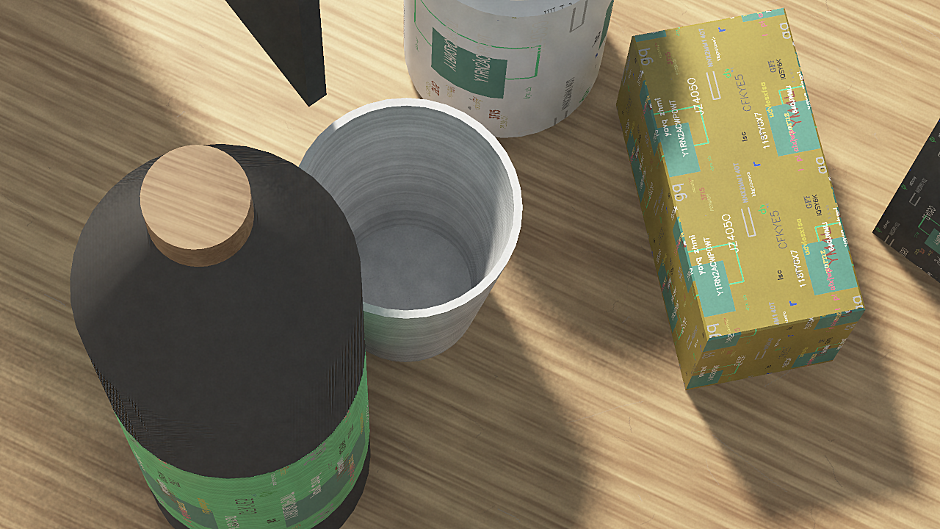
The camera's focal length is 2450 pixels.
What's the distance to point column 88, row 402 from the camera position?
The estimated depth of point column 88, row 402 from the camera is 96.7 cm.
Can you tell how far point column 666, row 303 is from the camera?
The z-distance from the camera to point column 666, row 303 is 97.9 cm.
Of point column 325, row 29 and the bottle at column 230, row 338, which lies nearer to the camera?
In the depth comparison of point column 325, row 29 and the bottle at column 230, row 338, the closer one is the bottle at column 230, row 338.
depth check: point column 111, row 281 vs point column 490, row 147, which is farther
Of point column 111, row 281 and point column 490, row 147, the one with the larger depth is point column 490, row 147.
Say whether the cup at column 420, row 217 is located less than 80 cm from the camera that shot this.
no
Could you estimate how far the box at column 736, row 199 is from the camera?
From the viewpoint of this photo, the box at column 736, row 199 is 92.0 cm away.
